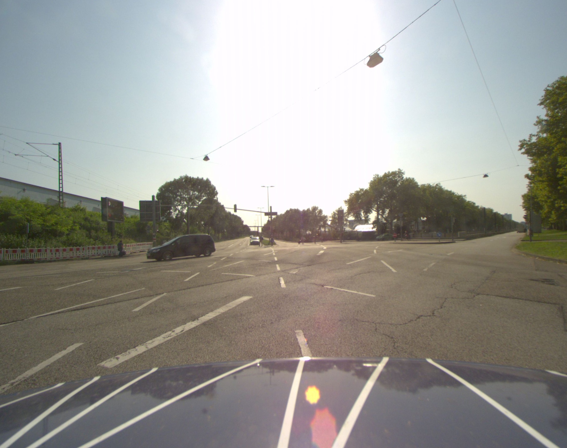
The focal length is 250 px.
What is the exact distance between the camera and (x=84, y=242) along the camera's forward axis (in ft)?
79.4

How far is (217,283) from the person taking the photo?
8.15m

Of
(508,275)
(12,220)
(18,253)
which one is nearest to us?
(508,275)

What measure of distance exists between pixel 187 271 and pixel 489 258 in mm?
15329

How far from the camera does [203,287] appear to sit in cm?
771

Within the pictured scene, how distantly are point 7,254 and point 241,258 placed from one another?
1729 centimetres

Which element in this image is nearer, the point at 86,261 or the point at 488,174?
the point at 86,261

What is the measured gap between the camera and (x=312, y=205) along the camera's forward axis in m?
71.4

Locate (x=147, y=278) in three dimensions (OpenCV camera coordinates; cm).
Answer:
(-505, 207, 963)

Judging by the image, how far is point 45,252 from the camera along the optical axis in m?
20.5

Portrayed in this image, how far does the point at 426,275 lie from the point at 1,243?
2944cm

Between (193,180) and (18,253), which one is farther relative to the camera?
(193,180)

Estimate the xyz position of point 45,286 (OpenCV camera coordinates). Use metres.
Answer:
(-8.15, 2.17, 9.15)

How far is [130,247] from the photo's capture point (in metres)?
26.9

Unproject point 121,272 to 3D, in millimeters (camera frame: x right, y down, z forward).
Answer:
(-7426, 2259, 11996)

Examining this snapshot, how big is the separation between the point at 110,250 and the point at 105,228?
458 inches

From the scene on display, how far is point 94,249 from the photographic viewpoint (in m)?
22.8

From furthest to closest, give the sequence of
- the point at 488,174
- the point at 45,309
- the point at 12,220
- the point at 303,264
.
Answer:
the point at 488,174
the point at 12,220
the point at 303,264
the point at 45,309

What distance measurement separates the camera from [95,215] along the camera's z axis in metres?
38.1

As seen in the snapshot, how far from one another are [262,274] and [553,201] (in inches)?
1124

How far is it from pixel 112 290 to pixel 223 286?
333cm

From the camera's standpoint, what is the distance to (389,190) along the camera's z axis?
5944cm

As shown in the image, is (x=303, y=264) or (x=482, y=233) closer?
(x=303, y=264)
